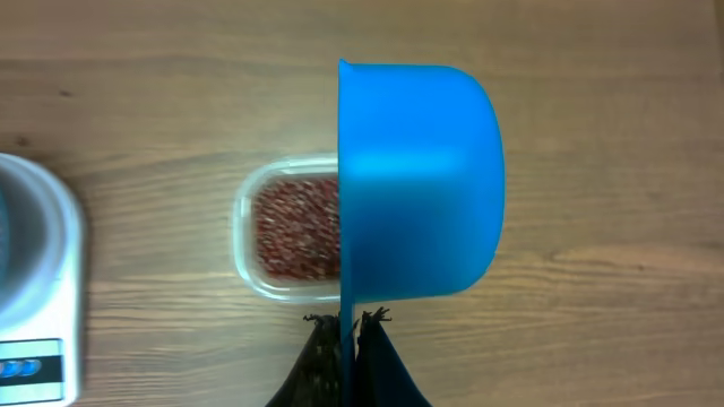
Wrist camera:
- What is the distance between the camera and the spot at pixel <614, 199>, in inches? A rough figure will do.
- Approx. 16 inches
- What's the straight distance from the spot at pixel <470, 296> over to the spot at pixel <524, 241>, in inches? A rough figure will do.
- Approx. 3 inches
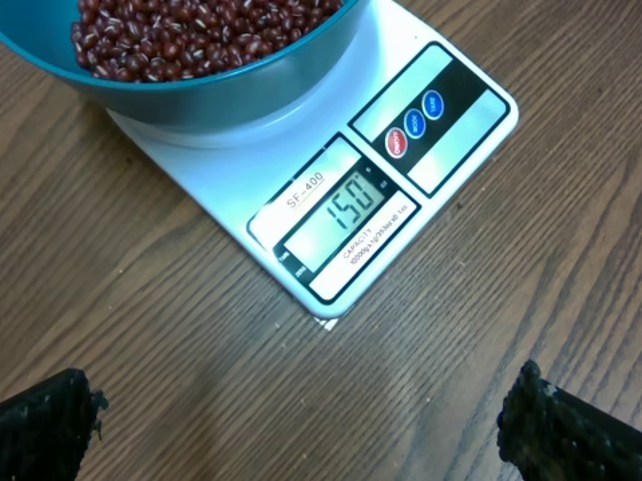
- What is the distance between the camera and the spot at pixel <527, 44>, in inches? A rough figure will do.
- Approx. 10 inches
- What's the straight distance from the display at <348, 205> over to the spot at pixel <527, 44>, in inches? A rough figure will do.
- Approx. 6 inches
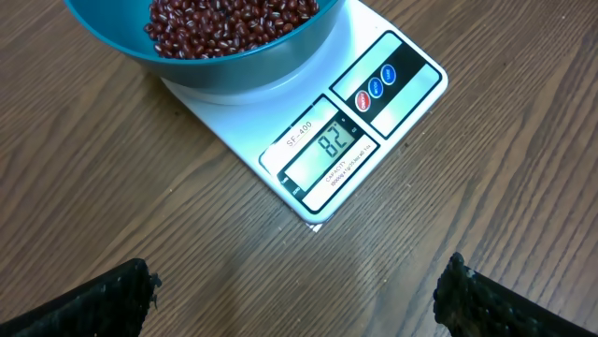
- What is the distance between the camera and the scale at <318, 149>, in inches? A rough figure will do.
- Approx. 8 inches
- What's the straight distance from the spot at pixel <449, 246> over to the scale at <318, 149>, in inches? A rough figure will do.
- Approx. 4 inches
